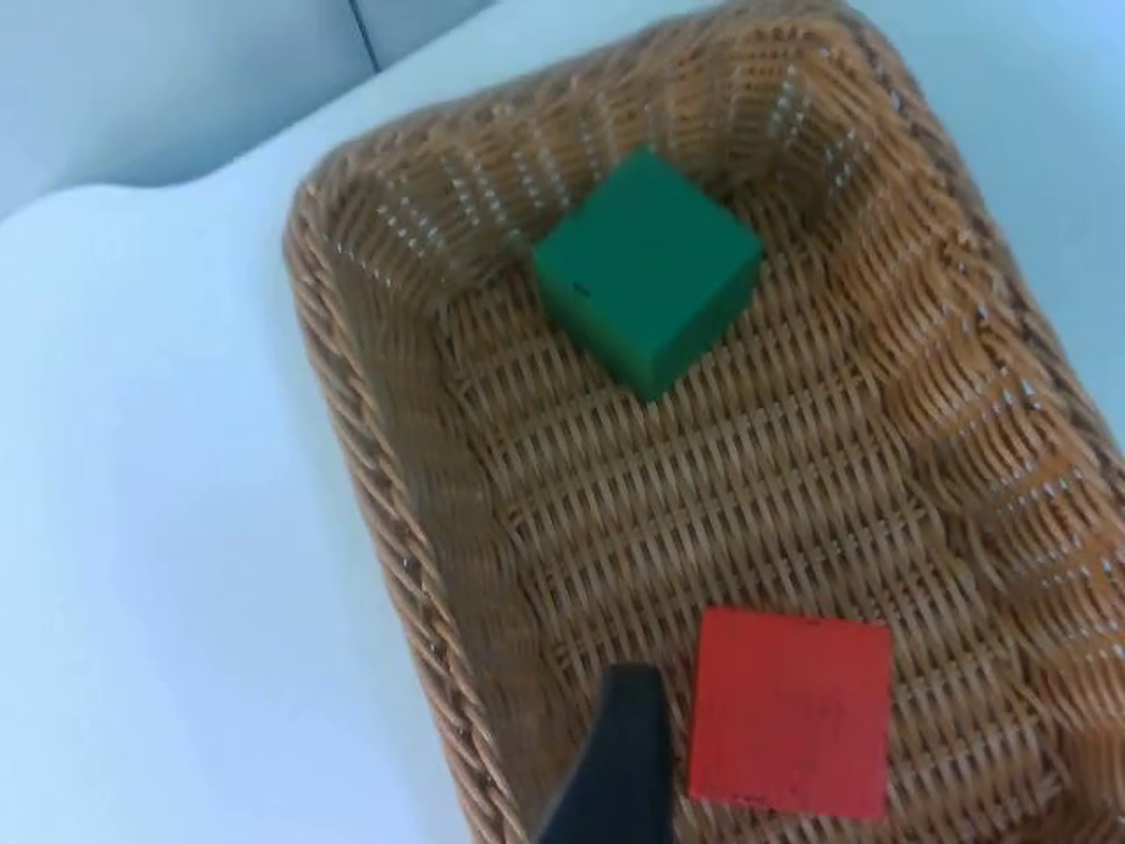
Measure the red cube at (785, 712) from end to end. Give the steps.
Real size ≈ 5.0 cm
Edges: (693, 702), (889, 724)
Size in pixels = sqrt((889 - 693)^2 + (724 - 702)^2) = 197 px
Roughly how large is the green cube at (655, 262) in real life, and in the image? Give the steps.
Real size ≈ 6.6 cm
Edges: (575, 343), (716, 203)
Size in pixels = sqrt((716 - 575)^2 + (343 - 203)^2) = 199 px
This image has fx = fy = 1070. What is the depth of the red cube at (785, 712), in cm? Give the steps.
Depth = focal length * real size / size in pixels = 1070 * 5.0 / 197 = 27.2 cm
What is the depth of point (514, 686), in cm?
30.9
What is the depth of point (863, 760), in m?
0.275
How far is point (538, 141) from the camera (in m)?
0.339
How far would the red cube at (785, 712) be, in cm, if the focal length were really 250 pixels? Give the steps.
Depth = focal length * real size / size in pixels = 250 * 5.0 / 197 = 6.3 cm
